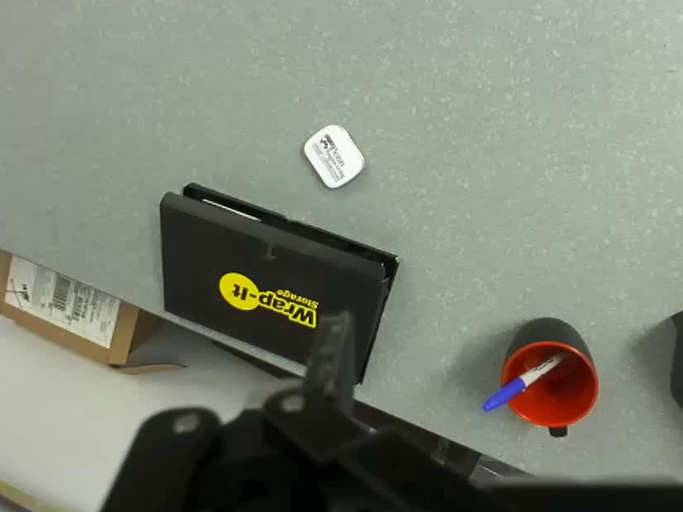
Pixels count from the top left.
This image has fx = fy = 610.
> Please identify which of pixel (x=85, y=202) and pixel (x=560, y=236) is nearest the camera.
Pixel (x=560, y=236).
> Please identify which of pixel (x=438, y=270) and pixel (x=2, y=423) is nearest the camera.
Pixel (x=438, y=270).
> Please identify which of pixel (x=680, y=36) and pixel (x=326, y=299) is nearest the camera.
Pixel (x=680, y=36).
